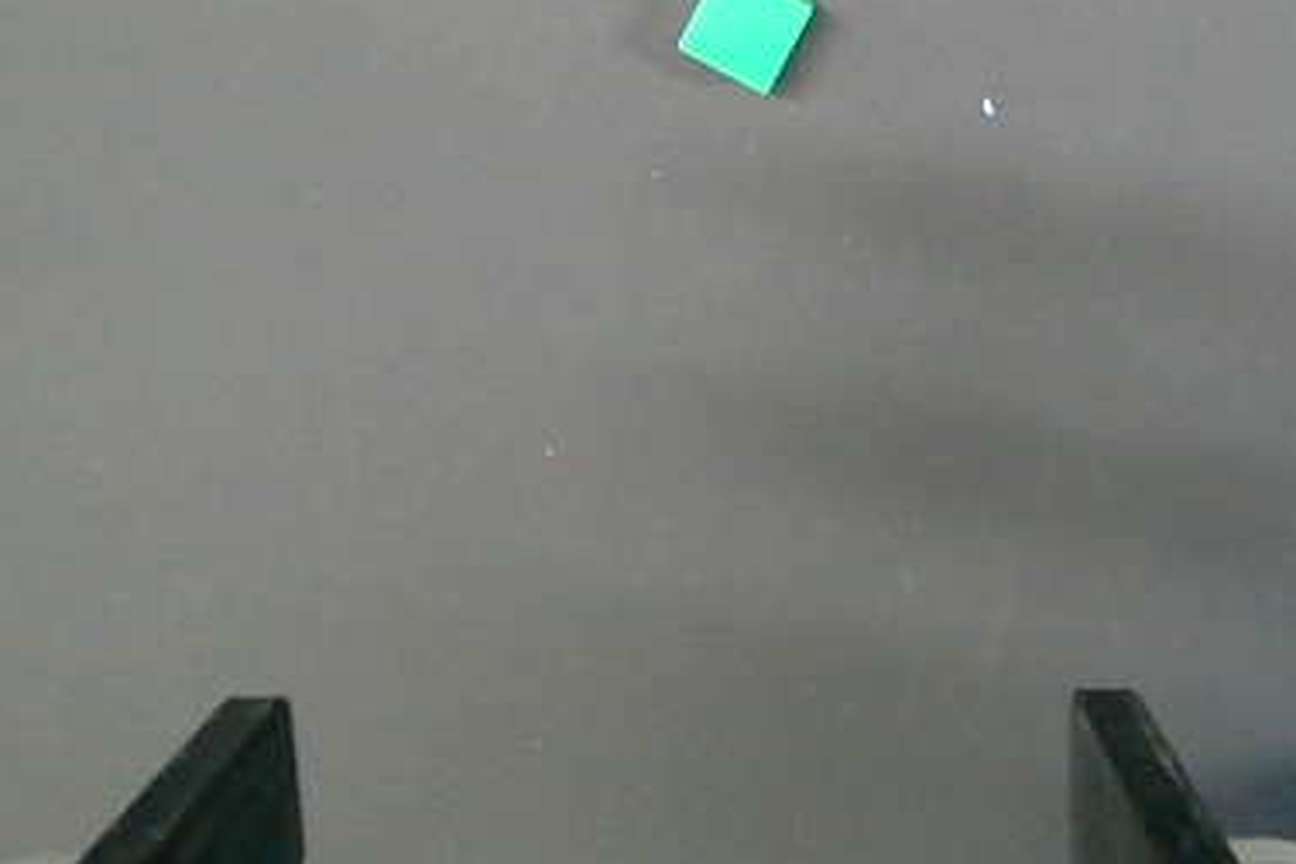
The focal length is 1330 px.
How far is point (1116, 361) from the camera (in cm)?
52.7
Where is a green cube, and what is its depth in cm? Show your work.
Location: (749, 22)
Endpoints: (702, 1), (792, 50)
Span in pixels = √((792 - 702)² + (50 - 1)²) = 102 px
Physical span ≈ 3.6 cm
Distance from the camera = focal length · physical span / span in pixels = 1330 · 3.6 / 102 = 46.9 cm
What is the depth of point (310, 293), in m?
0.535
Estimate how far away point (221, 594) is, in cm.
58.0
